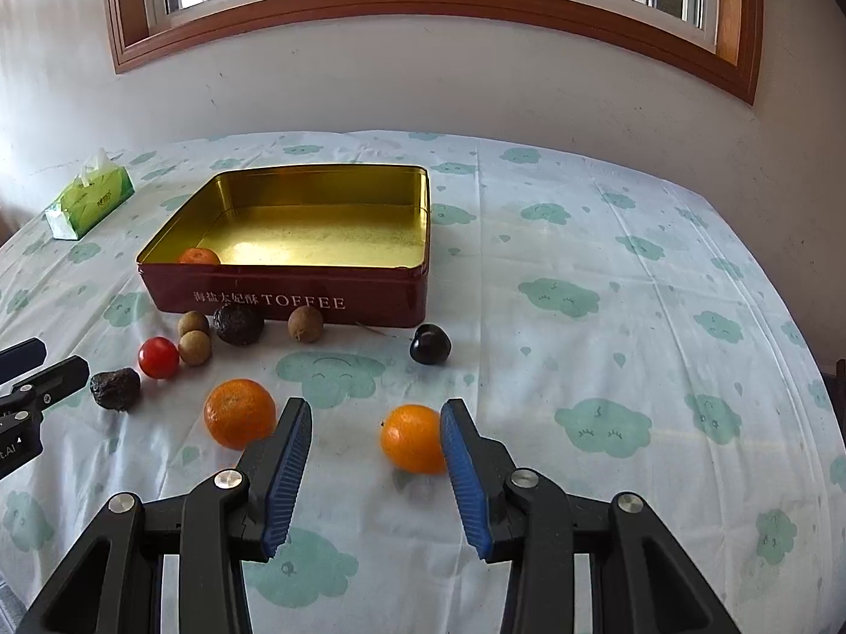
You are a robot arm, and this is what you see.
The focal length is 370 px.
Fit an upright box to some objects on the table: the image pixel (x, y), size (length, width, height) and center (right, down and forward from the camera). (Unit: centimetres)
1. red cherry tomato: [159, 358]; [2.9, 2.2, 2.5]; [-17.8, 3.3, 20.8] cm
2. dark wrinkled fruit: [430, 345]; [2.4, 1.8, 2.0]; [0.5, 2.1, 23.8] cm
3. small brown fruit: [194, 347]; [2.5, 1.7, 2.0]; [-15.4, 2.5, 22.1] cm
4. small brown fruit: [305, 324]; [2.3, 1.7, 2.1]; [-7.9, 0.8, 24.3] cm
5. dark wrinkled fruit: [236, 324]; [3.1, 2.5, 2.3]; [-12.8, 0.7, 23.9] cm

